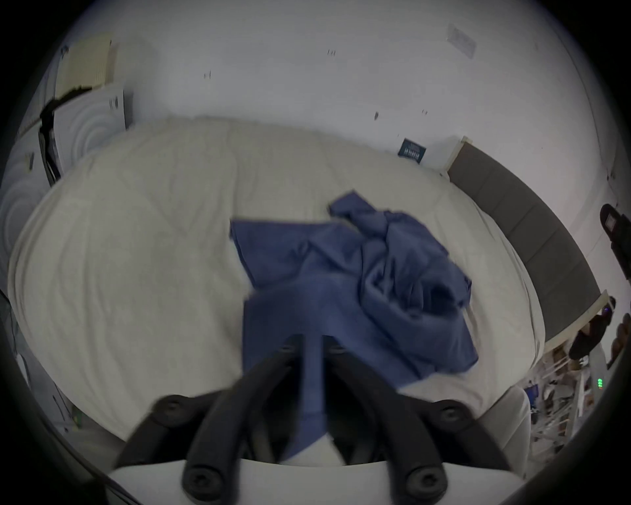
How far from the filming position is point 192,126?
21.85 inches

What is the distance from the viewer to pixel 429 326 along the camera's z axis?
178mm

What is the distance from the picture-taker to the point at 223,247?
234 millimetres

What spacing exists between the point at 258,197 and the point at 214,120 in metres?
0.74

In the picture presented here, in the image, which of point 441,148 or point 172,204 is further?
point 441,148

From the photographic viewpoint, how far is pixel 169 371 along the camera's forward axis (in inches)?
4.78

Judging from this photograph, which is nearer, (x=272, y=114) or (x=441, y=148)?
(x=272, y=114)

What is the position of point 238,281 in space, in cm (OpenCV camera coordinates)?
(-9.2, 3.4, 20.9)

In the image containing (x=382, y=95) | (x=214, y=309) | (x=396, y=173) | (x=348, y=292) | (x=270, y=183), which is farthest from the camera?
(x=382, y=95)

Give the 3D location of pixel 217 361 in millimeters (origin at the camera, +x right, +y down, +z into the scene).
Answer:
(-95, 105, 146)

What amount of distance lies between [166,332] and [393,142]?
127.2 cm

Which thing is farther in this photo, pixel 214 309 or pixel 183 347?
pixel 214 309

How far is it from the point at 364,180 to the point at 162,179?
1.654 ft

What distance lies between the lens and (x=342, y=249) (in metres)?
0.27

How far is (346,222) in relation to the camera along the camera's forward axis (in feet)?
1.08

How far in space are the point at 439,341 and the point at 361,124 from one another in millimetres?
1099

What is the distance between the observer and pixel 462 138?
2.711 ft

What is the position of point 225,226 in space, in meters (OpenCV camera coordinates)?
(-0.134, -0.041, 0.257)

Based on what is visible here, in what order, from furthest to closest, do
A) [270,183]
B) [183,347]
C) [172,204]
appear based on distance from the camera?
1. [270,183]
2. [172,204]
3. [183,347]

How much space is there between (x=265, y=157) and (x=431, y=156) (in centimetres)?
112.5

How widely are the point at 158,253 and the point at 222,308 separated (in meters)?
0.13

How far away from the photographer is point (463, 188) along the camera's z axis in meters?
0.82

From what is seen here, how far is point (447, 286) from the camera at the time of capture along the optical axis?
0.20 metres
